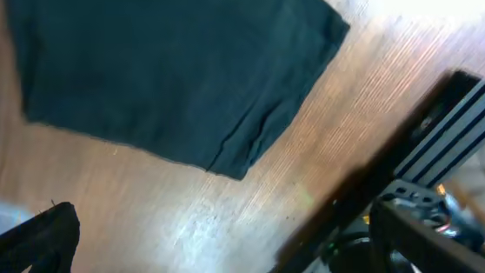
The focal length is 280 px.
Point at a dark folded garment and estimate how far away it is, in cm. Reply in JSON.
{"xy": [164, 56], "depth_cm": 18.5}
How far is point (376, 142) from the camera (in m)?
0.265
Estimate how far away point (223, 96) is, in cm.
20.4
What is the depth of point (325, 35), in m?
0.207
